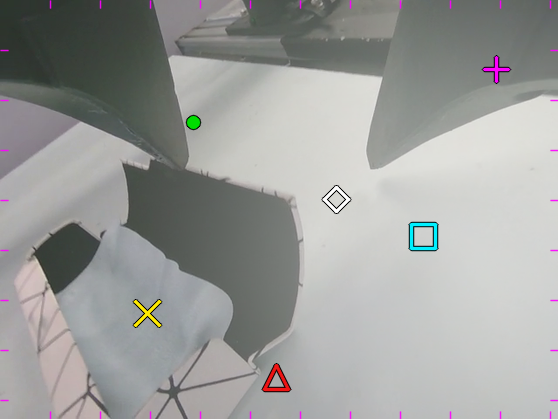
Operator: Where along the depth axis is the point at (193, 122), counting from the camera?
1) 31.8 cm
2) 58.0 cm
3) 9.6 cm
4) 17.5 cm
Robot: 1
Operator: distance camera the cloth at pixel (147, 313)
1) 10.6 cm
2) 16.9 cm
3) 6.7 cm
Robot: 2
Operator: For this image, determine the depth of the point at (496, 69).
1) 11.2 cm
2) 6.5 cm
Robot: 2
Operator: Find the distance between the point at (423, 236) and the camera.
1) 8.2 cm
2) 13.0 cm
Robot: 2
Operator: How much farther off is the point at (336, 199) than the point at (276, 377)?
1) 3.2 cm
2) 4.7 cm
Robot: 2
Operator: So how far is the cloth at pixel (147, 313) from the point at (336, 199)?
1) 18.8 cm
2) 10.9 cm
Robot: 2
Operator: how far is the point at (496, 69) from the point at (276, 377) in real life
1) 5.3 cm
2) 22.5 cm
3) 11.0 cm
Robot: 3
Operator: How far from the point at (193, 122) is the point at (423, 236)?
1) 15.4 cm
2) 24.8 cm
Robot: 2
